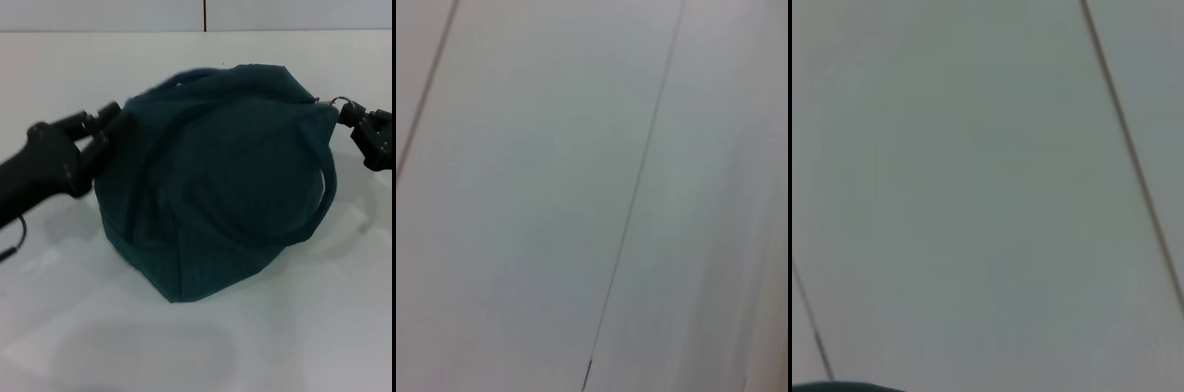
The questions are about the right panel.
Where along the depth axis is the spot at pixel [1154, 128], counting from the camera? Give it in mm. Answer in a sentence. The spot at pixel [1154, 128] lies at roughly 435 mm from the camera.
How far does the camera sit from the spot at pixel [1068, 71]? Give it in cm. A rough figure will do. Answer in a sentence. The spot at pixel [1068, 71] lies at roughly 46 cm from the camera.
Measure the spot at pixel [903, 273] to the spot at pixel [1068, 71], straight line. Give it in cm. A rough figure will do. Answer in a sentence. The real-world distance between the spot at pixel [903, 273] and the spot at pixel [1068, 71] is approximately 22 cm.
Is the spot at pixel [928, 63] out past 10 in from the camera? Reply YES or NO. YES
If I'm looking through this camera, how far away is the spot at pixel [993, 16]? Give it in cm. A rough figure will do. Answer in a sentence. In camera coordinates, the spot at pixel [993, 16] has a depth of 47 cm.
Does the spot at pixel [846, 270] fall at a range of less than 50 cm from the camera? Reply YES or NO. NO
